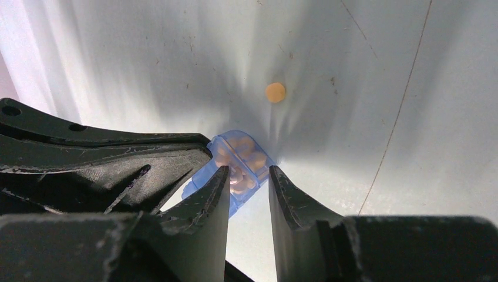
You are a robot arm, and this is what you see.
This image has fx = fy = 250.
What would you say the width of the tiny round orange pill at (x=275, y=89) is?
1 cm

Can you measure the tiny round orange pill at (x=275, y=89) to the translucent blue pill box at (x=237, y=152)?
4 cm

